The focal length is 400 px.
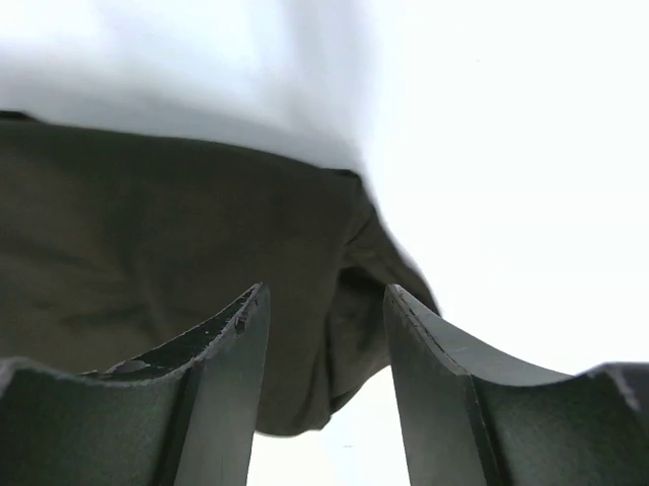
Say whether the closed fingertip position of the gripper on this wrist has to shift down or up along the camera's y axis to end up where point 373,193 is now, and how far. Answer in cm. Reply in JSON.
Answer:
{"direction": "up", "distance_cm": 4.2}

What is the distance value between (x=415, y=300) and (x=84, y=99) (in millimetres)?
185

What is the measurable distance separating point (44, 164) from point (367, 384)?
229 millimetres

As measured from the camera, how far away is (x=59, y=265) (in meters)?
0.192

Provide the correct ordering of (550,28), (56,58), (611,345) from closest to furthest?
1. (550,28)
2. (56,58)
3. (611,345)

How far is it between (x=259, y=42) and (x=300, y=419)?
19.9 centimetres

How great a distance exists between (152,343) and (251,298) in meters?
0.116

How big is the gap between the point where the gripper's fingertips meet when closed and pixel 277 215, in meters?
0.051

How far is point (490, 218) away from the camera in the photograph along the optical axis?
0.665 ft

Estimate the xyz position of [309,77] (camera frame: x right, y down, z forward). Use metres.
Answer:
(-0.007, -0.075, 0.179)

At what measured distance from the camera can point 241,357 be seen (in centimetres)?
10.2

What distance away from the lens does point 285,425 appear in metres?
0.229

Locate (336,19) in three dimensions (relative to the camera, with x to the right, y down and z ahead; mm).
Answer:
(4, -95, 168)

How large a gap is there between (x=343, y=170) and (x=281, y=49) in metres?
0.061

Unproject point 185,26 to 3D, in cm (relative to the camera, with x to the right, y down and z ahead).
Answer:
(-6.2, -9.5, 17.4)

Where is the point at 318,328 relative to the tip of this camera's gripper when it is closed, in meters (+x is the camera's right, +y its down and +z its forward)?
(-0.002, 0.027, 0.053)

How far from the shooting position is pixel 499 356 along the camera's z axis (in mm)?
81

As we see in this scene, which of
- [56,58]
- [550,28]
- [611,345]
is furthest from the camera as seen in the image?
[611,345]

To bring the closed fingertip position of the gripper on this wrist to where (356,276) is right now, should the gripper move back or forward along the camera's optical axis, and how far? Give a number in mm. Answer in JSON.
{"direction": "forward", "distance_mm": 53}

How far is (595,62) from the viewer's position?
0.167m

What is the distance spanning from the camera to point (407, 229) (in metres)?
0.210

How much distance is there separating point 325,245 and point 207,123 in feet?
0.270

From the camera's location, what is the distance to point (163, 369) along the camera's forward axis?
7.2cm

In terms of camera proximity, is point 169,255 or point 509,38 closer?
point 509,38

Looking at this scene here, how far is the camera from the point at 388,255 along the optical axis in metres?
0.205

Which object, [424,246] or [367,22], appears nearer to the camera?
[367,22]

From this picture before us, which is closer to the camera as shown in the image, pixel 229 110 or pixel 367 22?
pixel 367 22
